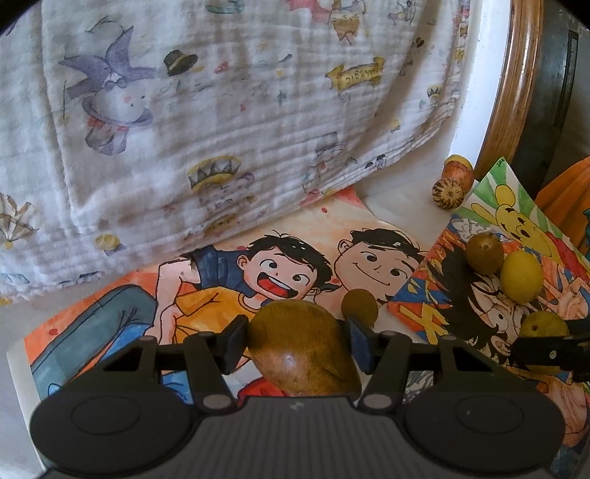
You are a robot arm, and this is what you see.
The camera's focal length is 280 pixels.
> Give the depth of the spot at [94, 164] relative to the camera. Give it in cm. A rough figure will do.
11 centimeters
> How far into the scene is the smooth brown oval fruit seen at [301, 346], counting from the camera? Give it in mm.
119 millimeters
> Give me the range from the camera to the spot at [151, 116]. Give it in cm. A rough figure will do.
11 centimeters
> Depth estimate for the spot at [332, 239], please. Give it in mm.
274 millimeters
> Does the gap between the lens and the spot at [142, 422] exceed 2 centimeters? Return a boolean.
true
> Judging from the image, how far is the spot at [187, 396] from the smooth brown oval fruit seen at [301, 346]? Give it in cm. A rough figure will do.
8 centimeters
